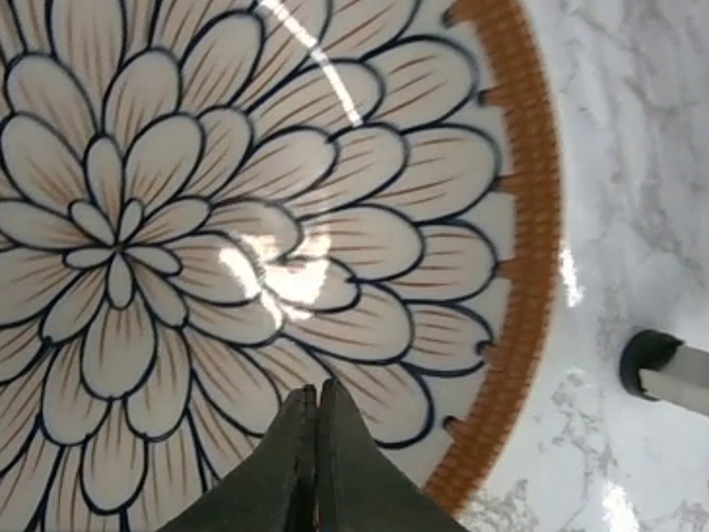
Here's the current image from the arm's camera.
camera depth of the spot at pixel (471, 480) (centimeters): 18.9
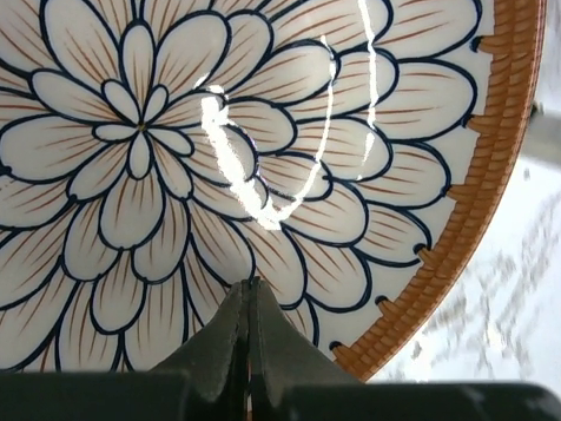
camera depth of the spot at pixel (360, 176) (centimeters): 14.4
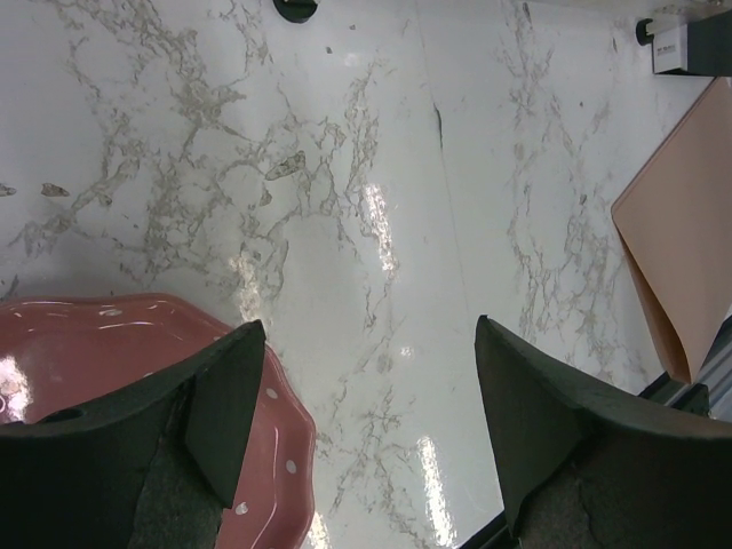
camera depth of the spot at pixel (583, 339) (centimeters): 41.5
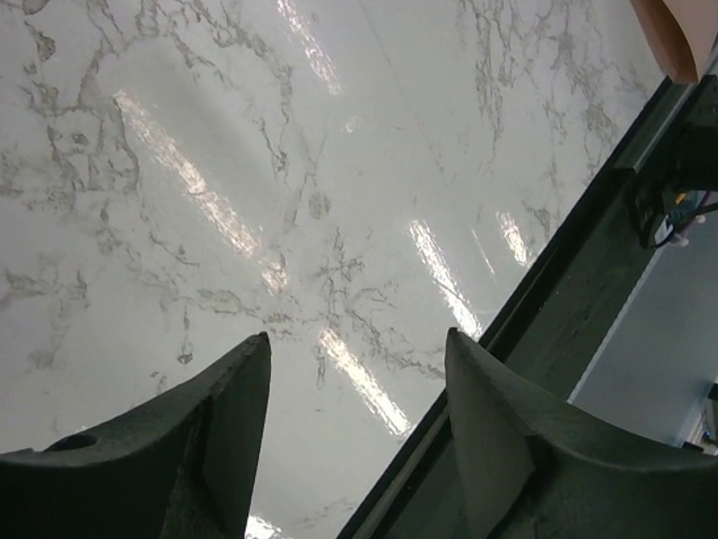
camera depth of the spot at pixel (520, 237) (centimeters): 37.4
